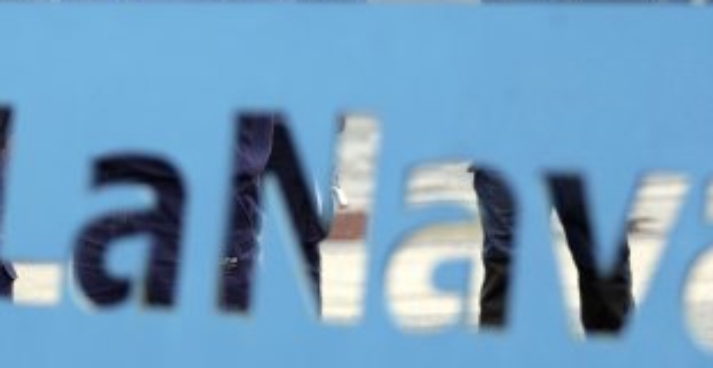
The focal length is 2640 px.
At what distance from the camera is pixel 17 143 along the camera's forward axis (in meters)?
3.90

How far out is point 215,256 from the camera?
3.85 m

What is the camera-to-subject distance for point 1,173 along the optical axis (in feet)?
20.4

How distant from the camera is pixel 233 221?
6002 mm

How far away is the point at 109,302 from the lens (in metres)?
5.41

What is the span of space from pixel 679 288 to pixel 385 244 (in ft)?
1.37

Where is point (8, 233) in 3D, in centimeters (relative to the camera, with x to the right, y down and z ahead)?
(-51, 7, 388)

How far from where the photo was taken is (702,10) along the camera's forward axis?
3766 mm

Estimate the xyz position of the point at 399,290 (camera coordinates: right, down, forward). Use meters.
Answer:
(0.07, 0.17, 4.34)

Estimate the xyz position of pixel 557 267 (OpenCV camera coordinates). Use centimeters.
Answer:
(28, 12, 378)

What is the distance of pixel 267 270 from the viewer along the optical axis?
384cm

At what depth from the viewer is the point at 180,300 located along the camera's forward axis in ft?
12.6

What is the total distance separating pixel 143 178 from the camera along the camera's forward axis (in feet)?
14.2

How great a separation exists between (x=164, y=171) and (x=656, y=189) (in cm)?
79

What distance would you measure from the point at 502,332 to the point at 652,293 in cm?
22
